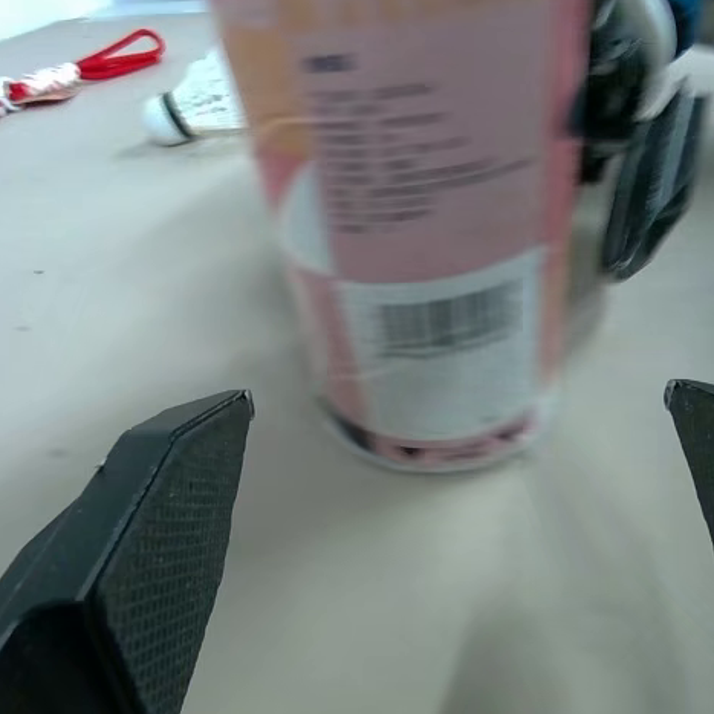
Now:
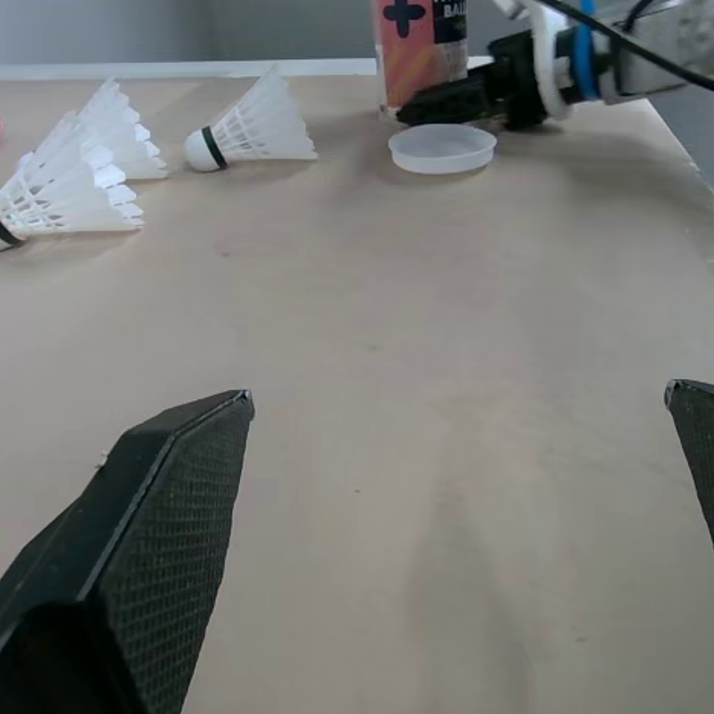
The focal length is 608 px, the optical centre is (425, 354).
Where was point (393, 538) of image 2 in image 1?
[576, 374]
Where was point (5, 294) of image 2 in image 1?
[185, 178]
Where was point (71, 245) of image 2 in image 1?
[237, 140]
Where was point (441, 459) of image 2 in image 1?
[618, 313]
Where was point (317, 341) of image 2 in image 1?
hidden
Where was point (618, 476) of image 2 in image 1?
out of view
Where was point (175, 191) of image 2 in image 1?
hidden
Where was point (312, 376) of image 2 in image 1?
hidden
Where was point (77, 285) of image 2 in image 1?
[247, 171]
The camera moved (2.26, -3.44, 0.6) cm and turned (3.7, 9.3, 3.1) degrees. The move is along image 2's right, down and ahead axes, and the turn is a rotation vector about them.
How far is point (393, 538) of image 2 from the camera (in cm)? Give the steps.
Match in image 1: (576, 374)
Lens distortion: small
Without the rotation = (576, 374) rotated by (-3.7, -9.3, -3.1) degrees = (477, 407)
Shift in y = 407 − 538 = -131 px
Pixels from centre = 407 − 354 = 53 px
Depth = (focal length × move down − pixels from centre × move ahead) ÷ shift = (608 × (-3.44) − 53 × 0.6) ÷ (-131) = (-2091.52 − 31.8) ÷ (-131) = -2123.32 ÷ (-131) = 16.2 cm
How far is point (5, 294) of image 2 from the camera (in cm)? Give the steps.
Match in image 1: (185, 178)
Lens distortion: small
Without the rotation = (185, 178) rotated by (-3.7, -9.3, -3.1) degrees = (58, 224)
Shift in y = 224 − 294 = -70 px
Pixels from centre = 224 − 354 = -130 px
Depth = (focal length × move down − pixels from centre × move ahead) ÷ shift = (608 × (-3.44) − (-130) × 0.6) ÷ (-70) = (-2091.52 − (-78)) ÷ (-70) = -2013.52 ÷ (-70) = 28.8 cm
